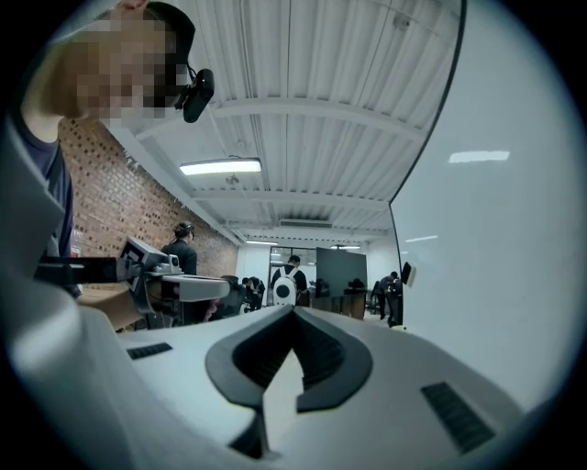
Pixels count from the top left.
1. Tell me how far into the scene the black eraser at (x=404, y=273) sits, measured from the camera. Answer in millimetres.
566
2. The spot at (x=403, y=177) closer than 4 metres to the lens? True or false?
True.
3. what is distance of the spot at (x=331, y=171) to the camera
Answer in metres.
2.165
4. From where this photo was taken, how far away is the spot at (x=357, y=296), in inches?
91.0
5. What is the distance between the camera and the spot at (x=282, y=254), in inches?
192.4
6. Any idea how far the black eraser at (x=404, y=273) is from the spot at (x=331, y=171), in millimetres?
2032
